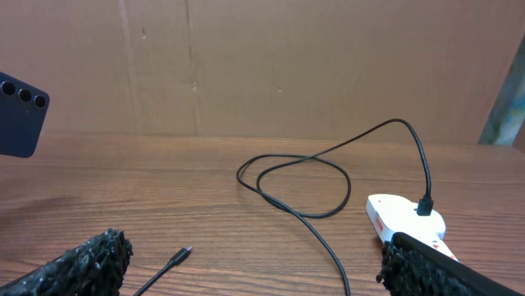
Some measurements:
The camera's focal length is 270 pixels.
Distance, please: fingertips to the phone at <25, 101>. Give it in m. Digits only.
0.316

